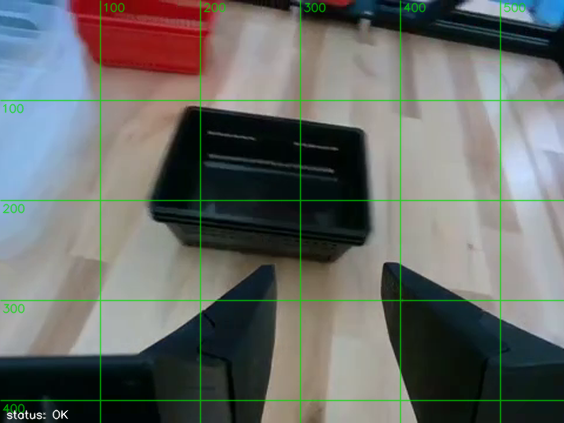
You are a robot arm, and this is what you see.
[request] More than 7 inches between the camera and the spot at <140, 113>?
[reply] yes
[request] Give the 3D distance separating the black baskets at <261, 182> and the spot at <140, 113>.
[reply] 6.5 inches
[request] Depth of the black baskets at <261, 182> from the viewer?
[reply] 14.3 inches
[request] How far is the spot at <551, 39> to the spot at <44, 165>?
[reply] 28.3 inches
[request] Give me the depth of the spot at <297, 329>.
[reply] 11.2 inches
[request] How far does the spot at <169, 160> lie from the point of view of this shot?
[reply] 11.3 inches
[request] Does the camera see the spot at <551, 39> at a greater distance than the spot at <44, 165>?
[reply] yes
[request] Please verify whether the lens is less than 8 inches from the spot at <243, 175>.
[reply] no
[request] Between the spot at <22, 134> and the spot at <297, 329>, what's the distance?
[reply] 9.5 inches
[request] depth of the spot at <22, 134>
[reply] 10.8 inches
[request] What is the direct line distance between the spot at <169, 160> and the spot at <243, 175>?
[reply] 3.5 inches
